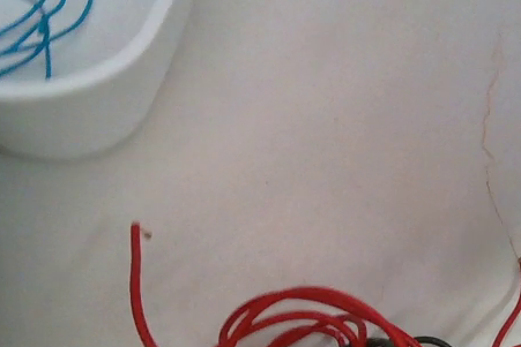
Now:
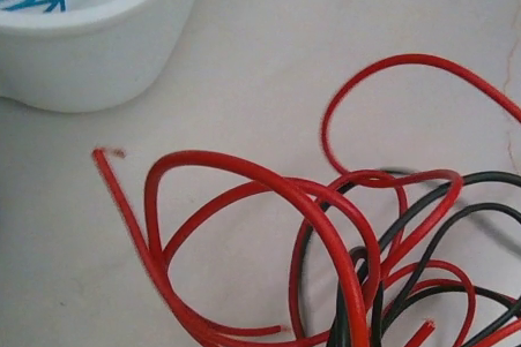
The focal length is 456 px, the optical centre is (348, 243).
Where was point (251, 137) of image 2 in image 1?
[235, 179]
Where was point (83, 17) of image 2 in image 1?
[69, 86]
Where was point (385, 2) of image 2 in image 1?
[368, 37]
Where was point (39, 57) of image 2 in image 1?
[26, 120]
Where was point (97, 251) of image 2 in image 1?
[85, 300]
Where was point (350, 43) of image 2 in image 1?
[333, 79]
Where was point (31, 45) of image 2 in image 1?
[18, 112]
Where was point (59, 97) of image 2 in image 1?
[45, 149]
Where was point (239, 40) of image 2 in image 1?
[224, 80]
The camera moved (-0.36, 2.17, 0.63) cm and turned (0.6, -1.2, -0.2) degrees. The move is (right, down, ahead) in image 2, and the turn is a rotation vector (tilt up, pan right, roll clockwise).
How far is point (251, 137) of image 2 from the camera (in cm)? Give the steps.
Match in image 1: (235, 179)
Lens distortion: small
Without the rotation = (235, 179) rotated by (-0.6, 1.2, 0.2) degrees = (245, 184)
Shift in y = 184 - 137 = 47 px
Pixels from centre = 184 - 243 = -59 px
Depth = (focal length × move down - pixels from centre × move ahead) / shift = (456 × 2.17 - (-59) × 0.63) / 47 = (989.52 - (-37.17)) / 47 = 1026.69 / 47 = 21.8 cm
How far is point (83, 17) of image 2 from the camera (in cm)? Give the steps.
Match in image 1: (69, 86)
Lens distortion: small
Without the rotation = (69, 86) rotated by (-0.6, 1.2, 0.2) degrees = (83, 92)
Shift in y = 92 - 17 = 75 px
Pixels from centre = 92 - 243 = -151 px
Depth = (focal length × move down - pixels from centre × move ahead) / shift = (456 × 2.17 - (-151) × 0.63) / 75 = (989.52 - (-95.13)) / 75 = 1084.65 / 75 = 14.5 cm
